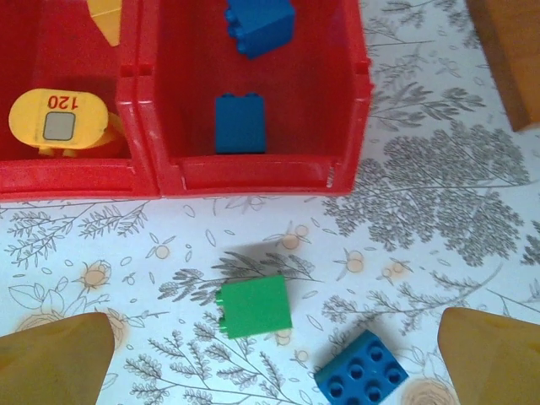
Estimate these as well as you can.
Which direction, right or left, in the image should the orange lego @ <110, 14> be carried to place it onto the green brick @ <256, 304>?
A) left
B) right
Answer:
B) right
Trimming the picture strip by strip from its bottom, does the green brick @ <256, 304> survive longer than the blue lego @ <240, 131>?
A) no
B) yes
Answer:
A) no
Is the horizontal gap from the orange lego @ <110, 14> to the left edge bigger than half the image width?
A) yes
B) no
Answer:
B) no
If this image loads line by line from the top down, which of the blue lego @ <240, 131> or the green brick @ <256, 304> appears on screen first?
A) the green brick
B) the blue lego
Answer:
B) the blue lego
